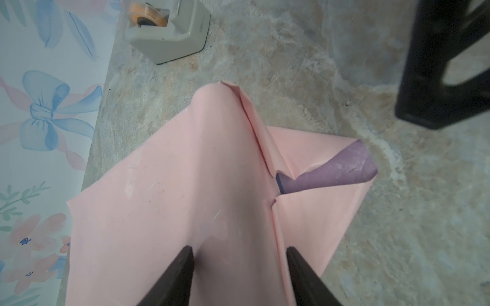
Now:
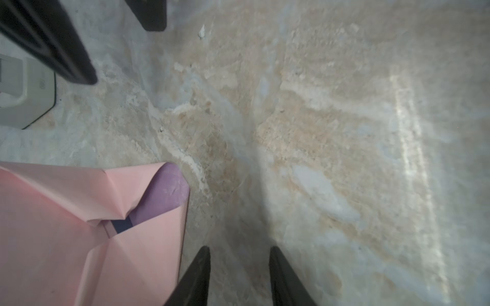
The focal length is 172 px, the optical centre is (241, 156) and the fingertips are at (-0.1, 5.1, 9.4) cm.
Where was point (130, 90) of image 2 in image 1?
[311, 54]
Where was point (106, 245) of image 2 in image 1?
[278, 200]
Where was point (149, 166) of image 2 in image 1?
[328, 136]
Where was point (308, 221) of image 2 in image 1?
out of view
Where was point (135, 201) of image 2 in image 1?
[313, 167]
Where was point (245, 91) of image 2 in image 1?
out of view
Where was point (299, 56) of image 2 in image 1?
out of view
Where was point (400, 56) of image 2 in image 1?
out of view
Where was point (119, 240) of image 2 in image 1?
[283, 199]
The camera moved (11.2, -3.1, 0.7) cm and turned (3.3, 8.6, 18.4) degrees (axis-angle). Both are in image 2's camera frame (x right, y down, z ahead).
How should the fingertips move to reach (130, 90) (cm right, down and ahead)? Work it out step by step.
Same point in image 1: (311, 54)
Lens distortion: small
With the camera's turn undone = (311, 54) rotated by (-3.3, -8.6, -18.4) degrees = (250, 58)
Parallax in x = 250 − 130 = 120 px
Pixels from centre = 250 − 241 = 9 px
Depth = (focal length × move right − pixels from centre × move ahead) / parallax = (172 × 11.2 − 9 × 0.7) / 120 = (1926.4 − 6.3) / 120 = 1920.1 / 120 = 16.0 cm
Right of the camera ≈ -10.3 cm
Down from the camera ≈ -5.8 cm
From the fingertips = (right, down, depth) − fingertips = (-10.3, -5.8, 16.0) − (-0.1, 5.1, 9.4) = (-10.2, -10.9, 6.6) cm
Between the fingers? no
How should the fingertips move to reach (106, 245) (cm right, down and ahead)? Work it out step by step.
Same point in image 1: (278, 200)
Lens distortion: small
With the camera's turn undone = (278, 200) rotated by (-3.3, -8.6, -18.4) degrees = (266, 199)
Parallax in x = 266 − 106 = 160 px
Pixels from centre = 266 − 241 = 25 px
Depth = (focal length × move right − pixels from centre × move ahead) / parallax = (172 × 11.2 − 25 × 0.7) / 160 = (1926.4 − 17.5) / 160 = 1908.9 / 160 = 11.9 cm
Right of the camera ≈ -9.4 cm
Down from the camera ≈ 5.8 cm
From the fingertips = (right, down, depth) − fingertips = (-9.4, 5.8, 11.9) − (-0.1, 5.1, 9.4) = (-9.3, 0.7, 2.5) cm
Between the fingers? no
